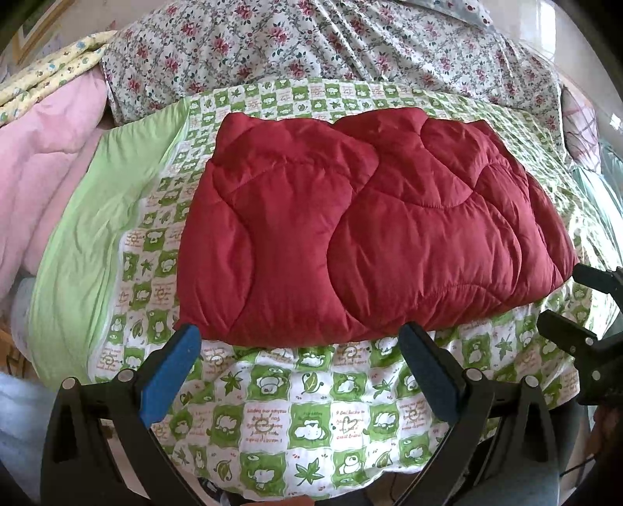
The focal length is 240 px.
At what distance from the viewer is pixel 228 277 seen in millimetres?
192

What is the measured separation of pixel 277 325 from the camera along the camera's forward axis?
184 mm

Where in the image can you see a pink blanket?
(51, 155)

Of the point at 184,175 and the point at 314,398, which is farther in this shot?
the point at 184,175

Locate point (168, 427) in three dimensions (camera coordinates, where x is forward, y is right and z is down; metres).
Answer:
(0.189, -0.149, 0.197)

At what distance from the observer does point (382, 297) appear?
6.73 inches

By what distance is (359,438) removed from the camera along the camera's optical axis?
0.173 metres

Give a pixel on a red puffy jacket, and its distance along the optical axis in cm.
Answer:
[370,230], 18.7 cm

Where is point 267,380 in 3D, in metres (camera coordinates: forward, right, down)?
(0.203, -0.031, 0.118)

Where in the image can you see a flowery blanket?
(350, 46)

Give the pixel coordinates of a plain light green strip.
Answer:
[90,241]

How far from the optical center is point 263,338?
0.635 feet

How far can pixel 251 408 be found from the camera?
0.177m

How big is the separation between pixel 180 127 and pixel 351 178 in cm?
52.8

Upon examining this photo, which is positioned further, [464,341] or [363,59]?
[363,59]

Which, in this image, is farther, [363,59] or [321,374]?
[363,59]

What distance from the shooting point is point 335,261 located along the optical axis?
0.184 meters

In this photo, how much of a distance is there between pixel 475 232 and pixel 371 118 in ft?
0.649

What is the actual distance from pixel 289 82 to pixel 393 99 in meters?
0.267

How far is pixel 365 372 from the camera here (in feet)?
0.731

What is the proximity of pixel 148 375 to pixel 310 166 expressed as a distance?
21.9 cm
